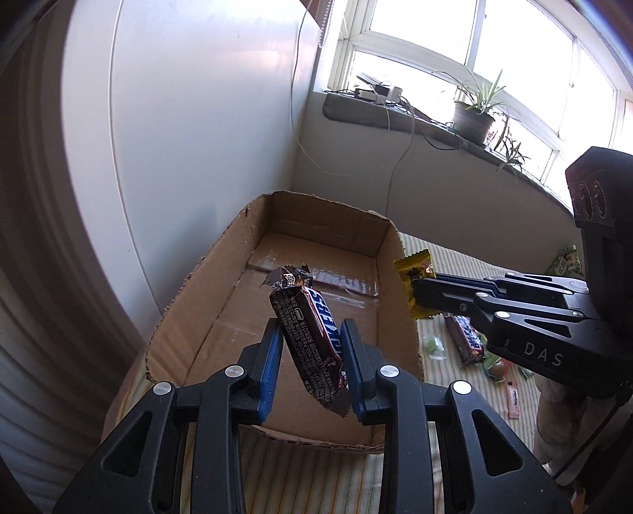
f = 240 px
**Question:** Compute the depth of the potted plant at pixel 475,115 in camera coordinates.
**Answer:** 50 cm.

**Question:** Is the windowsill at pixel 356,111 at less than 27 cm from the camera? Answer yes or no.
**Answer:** No.

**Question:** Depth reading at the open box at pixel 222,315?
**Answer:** 22 cm.

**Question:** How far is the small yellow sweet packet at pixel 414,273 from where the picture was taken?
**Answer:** 16 cm.

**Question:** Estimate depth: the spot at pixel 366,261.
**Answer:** 32 cm.

